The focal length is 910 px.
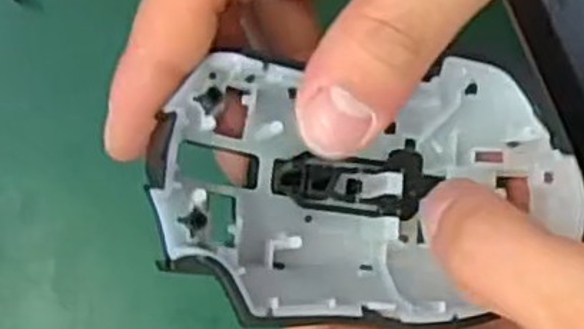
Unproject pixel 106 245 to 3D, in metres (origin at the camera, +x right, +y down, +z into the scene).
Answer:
(-0.070, 0.031, 0.347)

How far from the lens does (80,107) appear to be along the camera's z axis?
36.2 centimetres

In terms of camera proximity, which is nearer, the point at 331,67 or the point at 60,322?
the point at 331,67

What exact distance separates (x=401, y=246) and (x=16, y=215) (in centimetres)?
16.4

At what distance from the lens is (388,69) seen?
0.218 metres

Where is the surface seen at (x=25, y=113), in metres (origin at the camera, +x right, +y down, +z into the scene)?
(-0.105, -0.020, 0.361)

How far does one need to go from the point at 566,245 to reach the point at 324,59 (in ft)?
0.238

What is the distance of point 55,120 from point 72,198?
0.032 m

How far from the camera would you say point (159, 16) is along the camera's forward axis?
0.733 feet

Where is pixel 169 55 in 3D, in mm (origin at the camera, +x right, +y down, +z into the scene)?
(-30, -27, 226)

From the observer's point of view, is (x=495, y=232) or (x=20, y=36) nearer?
(x=495, y=232)

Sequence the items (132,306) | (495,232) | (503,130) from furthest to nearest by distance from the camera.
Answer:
(132,306)
(503,130)
(495,232)

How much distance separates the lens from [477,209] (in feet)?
0.727

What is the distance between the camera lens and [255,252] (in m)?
0.245

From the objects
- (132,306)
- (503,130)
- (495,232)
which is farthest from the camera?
(132,306)

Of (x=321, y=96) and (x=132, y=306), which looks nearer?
(x=321, y=96)

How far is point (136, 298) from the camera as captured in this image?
0.342m

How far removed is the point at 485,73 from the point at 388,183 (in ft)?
0.132

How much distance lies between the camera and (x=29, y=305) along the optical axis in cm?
34.4

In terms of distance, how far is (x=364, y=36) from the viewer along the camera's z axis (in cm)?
21.7

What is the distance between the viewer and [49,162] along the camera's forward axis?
0.357 meters

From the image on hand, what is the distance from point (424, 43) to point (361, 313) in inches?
2.74

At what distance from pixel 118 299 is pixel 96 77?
89 millimetres
